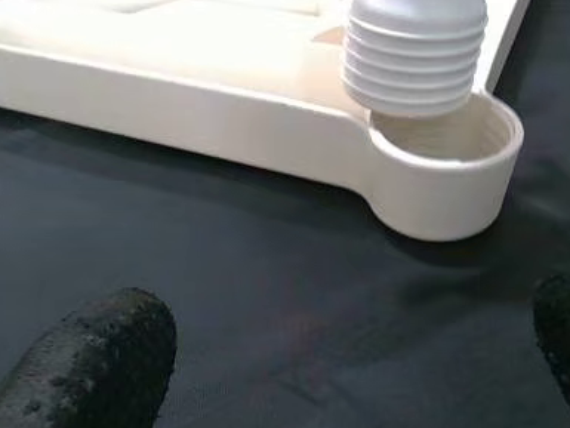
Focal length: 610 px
- How much further from the camera does point x=399, y=253 appear to be than point x=480, y=379?
[A] 22mm [B] 44mm
- [B]
- Along the viewing direction, how far away is point x=171, y=283?
[A] 212mm [B] 21mm [C] 46mm [D] 98mm
- [A]
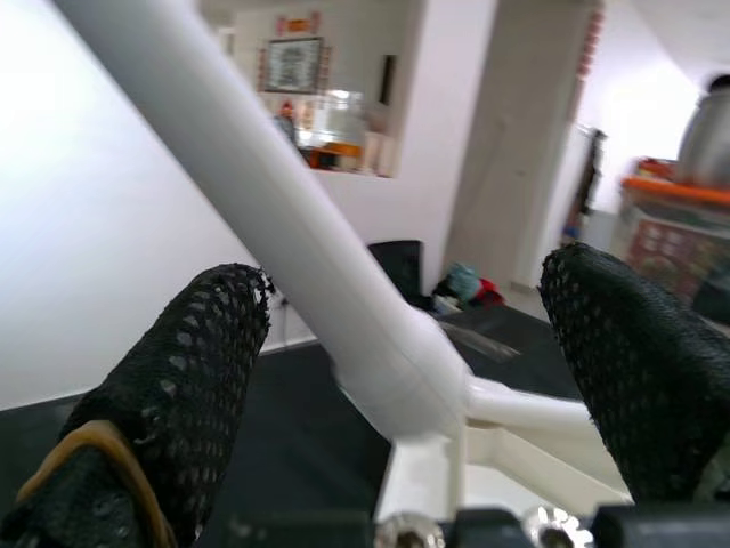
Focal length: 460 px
- How much further from the camera does point x=696, y=289 appear to be than the leg at x=284, y=227?
[A] 125mm [B] 236mm [C] 444mm [D] 836mm
- [D]
- Along the viewing direction, how far away is point x=609, y=393?
[A] 74mm [B] 117mm
- [A]
